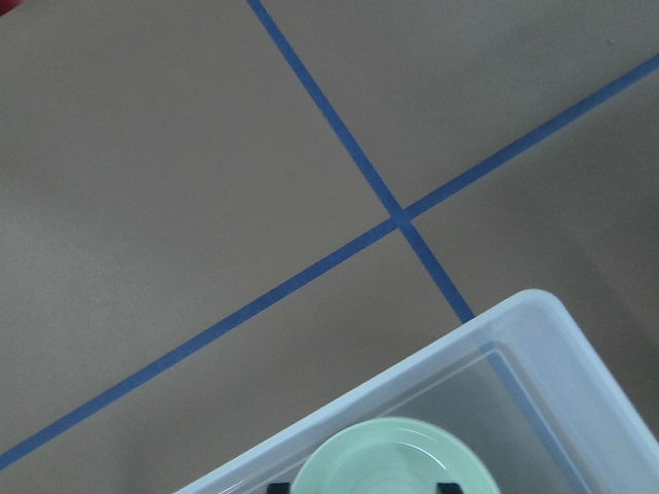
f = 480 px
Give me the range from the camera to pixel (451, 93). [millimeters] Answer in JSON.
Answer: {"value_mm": 367}
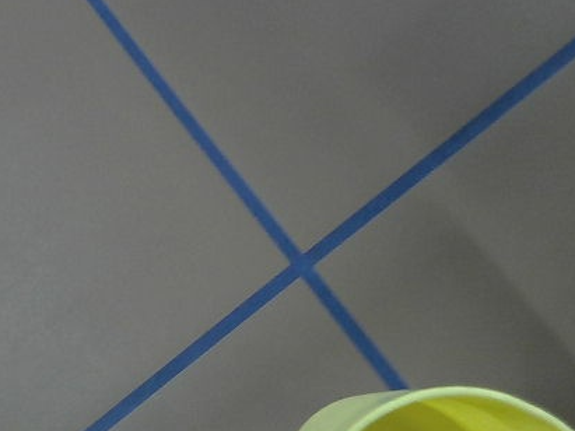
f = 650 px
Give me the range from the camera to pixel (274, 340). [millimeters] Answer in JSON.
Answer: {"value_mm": 409}
